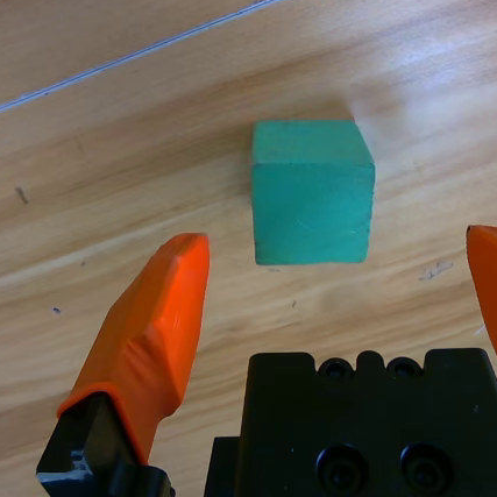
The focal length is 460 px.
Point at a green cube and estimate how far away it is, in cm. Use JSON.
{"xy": [312, 190], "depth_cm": 15.0}
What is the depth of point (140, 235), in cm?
20.2
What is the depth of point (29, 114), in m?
0.17
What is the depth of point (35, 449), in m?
0.27
